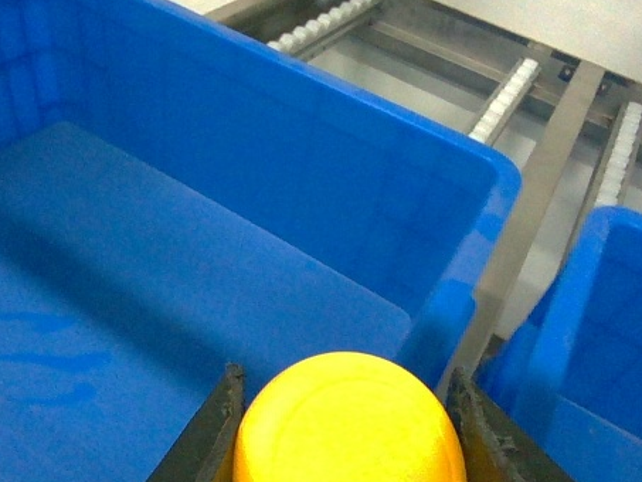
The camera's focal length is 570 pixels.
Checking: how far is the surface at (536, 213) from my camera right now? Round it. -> It's about 23 inches away.
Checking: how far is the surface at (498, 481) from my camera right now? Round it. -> It's about 3 inches away.
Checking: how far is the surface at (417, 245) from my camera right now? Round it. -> It's about 16 inches away.
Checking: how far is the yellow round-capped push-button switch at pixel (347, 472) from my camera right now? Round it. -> It's about 3 inches away.
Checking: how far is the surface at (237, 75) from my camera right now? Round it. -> It's about 16 inches away.
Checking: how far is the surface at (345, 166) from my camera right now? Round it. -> It's about 16 inches away.
